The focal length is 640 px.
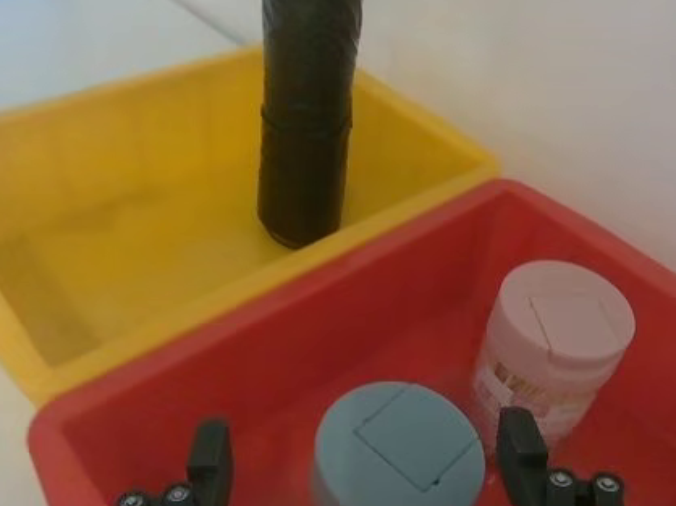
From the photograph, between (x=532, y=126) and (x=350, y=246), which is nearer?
(x=350, y=246)

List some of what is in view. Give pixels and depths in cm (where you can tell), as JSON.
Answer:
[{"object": "pink-lidded clear jar", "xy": [561, 333]}, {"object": "blue-lidded jar", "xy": [400, 458], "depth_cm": 17.5}]

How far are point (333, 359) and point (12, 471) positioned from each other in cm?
13.9

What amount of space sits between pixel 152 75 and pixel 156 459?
8.48 inches

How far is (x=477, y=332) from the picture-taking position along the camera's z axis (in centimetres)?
31.5

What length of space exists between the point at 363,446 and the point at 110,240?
0.738 feet

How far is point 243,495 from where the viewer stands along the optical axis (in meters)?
0.246

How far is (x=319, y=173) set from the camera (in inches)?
12.45

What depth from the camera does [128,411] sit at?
0.206 meters

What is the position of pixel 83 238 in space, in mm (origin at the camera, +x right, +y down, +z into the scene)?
(-138, -8, 347)

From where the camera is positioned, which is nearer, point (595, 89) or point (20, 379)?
point (20, 379)

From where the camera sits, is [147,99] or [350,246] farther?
[147,99]

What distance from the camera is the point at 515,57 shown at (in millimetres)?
346

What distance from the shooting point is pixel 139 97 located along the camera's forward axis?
1.142 feet

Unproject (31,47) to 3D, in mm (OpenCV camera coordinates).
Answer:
(-238, -159, 503)

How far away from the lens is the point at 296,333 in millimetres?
248

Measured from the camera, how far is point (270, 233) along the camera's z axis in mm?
353
